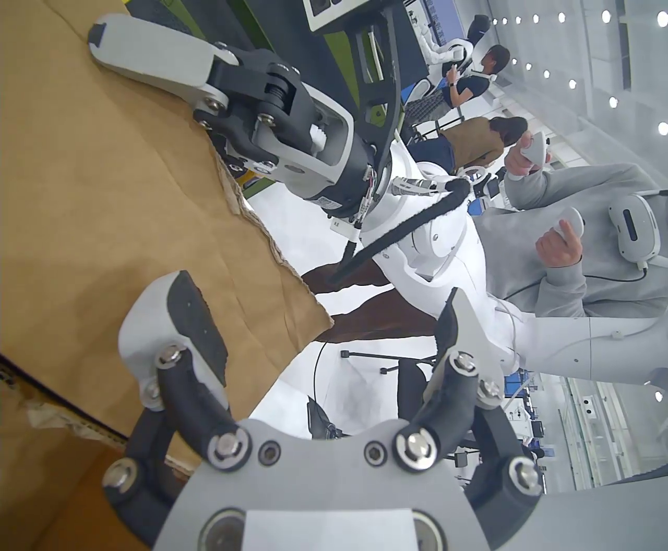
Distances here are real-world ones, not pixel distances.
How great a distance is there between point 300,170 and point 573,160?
6425 mm

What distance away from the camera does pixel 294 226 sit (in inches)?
59.53

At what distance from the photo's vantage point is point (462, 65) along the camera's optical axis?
216.1 centimetres

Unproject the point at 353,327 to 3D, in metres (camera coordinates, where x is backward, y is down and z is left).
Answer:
(-0.954, 0.192, -0.112)

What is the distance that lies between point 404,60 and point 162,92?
3.568ft

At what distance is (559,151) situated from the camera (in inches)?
172.53

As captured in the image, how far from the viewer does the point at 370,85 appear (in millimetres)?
170

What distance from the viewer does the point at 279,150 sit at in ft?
0.404

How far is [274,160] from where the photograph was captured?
0.129 metres

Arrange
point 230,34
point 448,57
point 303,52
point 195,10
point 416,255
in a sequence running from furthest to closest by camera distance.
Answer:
point 448,57, point 303,52, point 230,34, point 195,10, point 416,255

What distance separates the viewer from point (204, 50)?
97 millimetres

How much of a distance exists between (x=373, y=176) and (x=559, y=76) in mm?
6997

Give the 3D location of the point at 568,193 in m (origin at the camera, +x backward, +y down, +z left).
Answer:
(-0.634, -0.227, -0.662)

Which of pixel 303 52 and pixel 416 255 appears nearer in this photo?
pixel 416 255

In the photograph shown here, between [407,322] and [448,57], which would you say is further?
[448,57]

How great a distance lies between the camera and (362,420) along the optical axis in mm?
1539

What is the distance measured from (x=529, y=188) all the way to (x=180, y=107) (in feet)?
2.717

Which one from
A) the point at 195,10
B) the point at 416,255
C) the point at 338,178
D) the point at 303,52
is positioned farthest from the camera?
the point at 303,52

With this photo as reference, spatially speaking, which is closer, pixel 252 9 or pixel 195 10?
pixel 195 10

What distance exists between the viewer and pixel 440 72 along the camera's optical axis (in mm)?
2251

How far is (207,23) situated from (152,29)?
2.739 ft

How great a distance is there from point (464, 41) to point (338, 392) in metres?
3.126

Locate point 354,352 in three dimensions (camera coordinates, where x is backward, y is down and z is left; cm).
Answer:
(-159.5, 48.2, -19.4)
